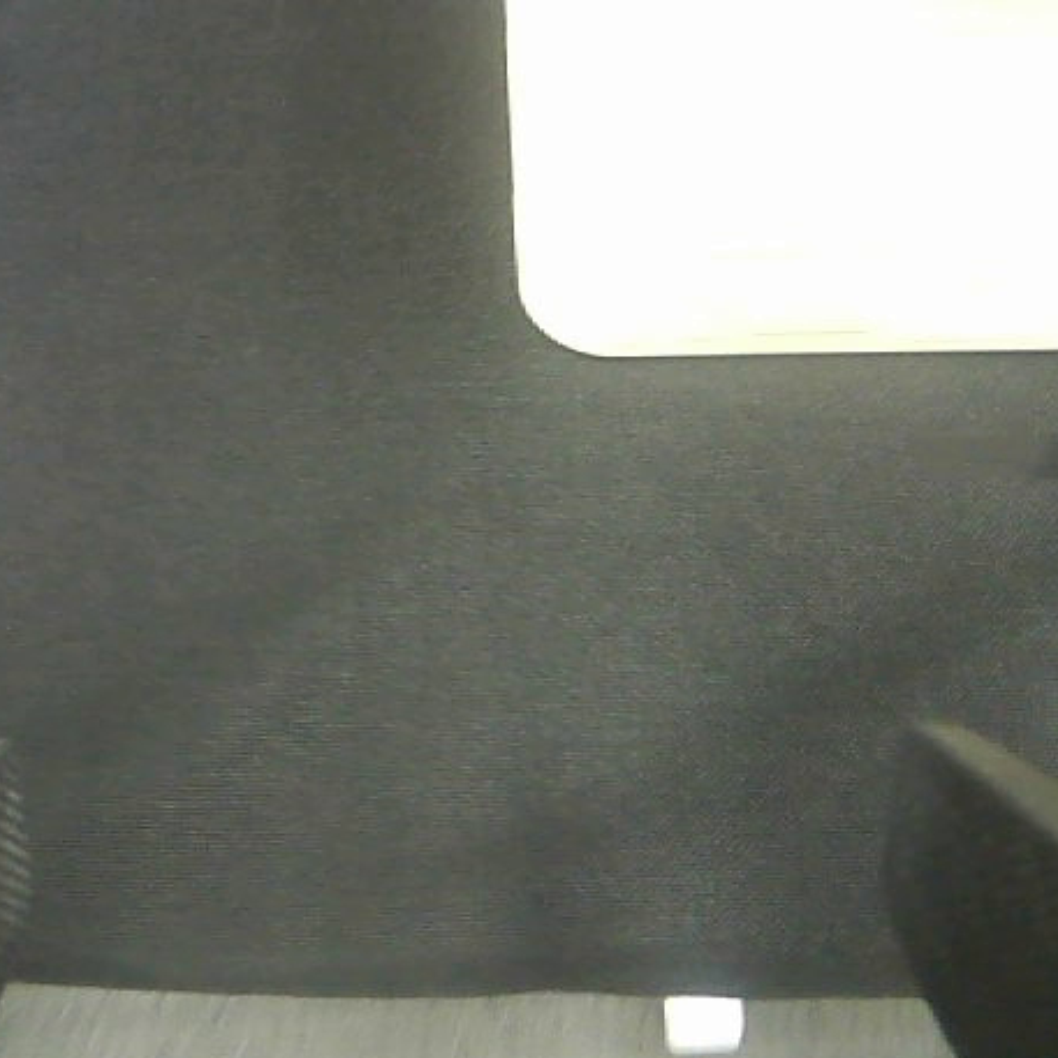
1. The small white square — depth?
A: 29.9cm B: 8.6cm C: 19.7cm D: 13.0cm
A
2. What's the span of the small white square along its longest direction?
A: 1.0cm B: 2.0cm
B
